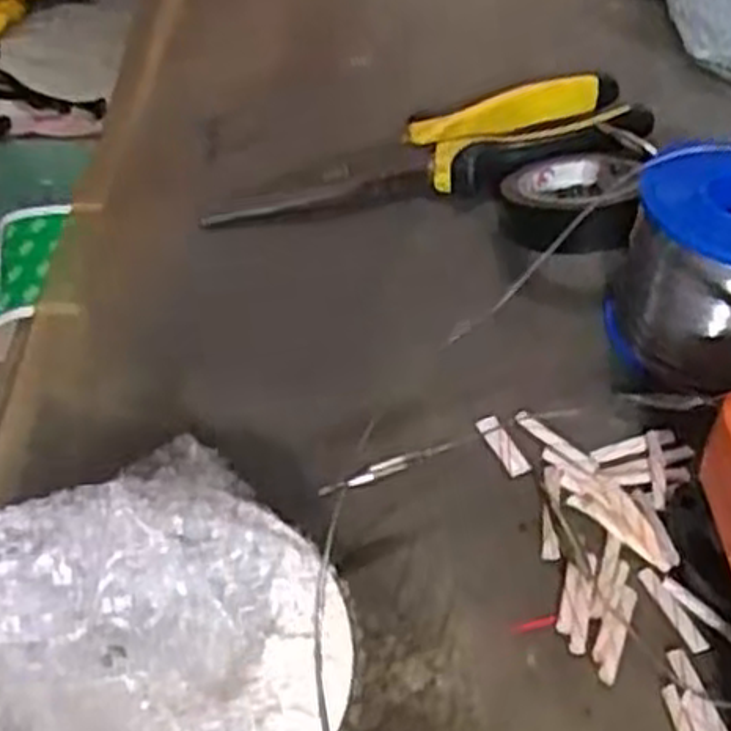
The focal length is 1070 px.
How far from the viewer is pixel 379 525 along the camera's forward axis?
0.326 m

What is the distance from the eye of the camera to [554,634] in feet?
0.992

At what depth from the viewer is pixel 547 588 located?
312mm

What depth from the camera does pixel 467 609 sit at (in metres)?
0.306

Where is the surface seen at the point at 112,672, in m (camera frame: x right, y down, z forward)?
(-0.058, 0.071, 0.257)

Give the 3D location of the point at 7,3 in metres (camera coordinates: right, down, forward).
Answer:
(-0.556, -0.568, 1.747)

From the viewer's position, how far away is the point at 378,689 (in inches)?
11.35

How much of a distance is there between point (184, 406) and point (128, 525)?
0.094 metres

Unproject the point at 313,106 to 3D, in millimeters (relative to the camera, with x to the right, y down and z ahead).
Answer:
(-21, -108, 451)

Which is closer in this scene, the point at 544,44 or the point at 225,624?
the point at 225,624

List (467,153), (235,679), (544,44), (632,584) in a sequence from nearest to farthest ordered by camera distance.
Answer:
(235,679), (632,584), (467,153), (544,44)

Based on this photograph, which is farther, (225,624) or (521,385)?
(521,385)

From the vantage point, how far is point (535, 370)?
0.367 m

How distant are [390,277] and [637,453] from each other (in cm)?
11.7

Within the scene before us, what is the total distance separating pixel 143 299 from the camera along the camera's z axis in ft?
1.267

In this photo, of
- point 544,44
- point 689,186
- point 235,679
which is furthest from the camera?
point 544,44

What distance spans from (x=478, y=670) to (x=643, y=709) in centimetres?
4.6

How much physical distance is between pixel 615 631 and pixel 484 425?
83mm

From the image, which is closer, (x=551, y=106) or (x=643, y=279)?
(x=643, y=279)

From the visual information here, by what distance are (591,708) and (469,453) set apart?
0.296 feet

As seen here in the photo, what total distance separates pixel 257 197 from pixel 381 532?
0.506ft

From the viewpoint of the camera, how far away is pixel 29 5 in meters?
1.775

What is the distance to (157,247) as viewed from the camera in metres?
0.397
